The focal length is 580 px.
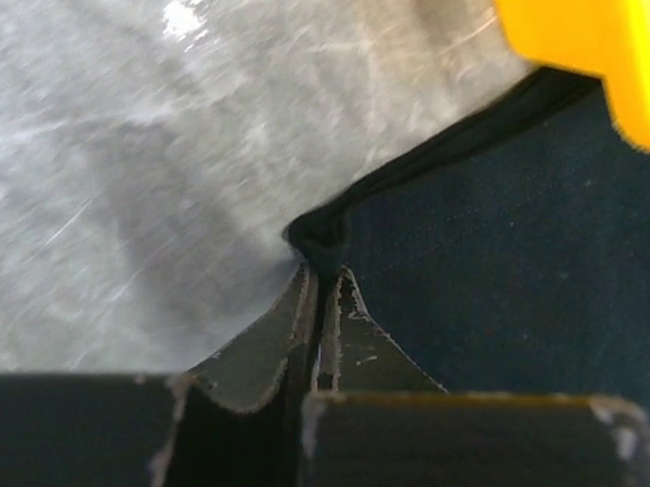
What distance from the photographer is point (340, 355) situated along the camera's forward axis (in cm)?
9.0

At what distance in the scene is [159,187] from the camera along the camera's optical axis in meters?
0.134

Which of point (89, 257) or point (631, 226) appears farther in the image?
point (631, 226)

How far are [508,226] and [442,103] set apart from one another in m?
0.044

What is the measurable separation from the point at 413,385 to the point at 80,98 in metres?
0.091

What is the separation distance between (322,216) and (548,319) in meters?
0.089

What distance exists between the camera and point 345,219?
0.501ft

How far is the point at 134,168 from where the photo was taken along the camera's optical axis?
0.428 ft

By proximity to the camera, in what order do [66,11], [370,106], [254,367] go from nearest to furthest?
1. [254,367]
2. [66,11]
3. [370,106]

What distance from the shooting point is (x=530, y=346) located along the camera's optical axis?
0.623 feet

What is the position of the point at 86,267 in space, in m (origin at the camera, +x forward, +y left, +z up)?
(0.134, 0.054, -0.005)

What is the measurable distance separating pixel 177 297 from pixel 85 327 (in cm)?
2.2

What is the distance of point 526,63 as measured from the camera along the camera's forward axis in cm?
15.6

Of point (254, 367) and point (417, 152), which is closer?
point (254, 367)

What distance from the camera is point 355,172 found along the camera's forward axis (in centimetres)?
14.9

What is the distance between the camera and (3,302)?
131mm

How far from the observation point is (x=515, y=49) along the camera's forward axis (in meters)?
0.149

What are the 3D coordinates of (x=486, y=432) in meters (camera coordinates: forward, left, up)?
(0.032, -0.009, -0.010)

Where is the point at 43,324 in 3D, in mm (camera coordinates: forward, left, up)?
(136, 64, -18)

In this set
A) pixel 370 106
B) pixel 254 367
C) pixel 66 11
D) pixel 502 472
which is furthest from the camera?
pixel 370 106

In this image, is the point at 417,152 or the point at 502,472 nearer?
the point at 502,472

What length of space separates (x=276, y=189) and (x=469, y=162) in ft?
0.181

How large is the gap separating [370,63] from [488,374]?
0.352 ft
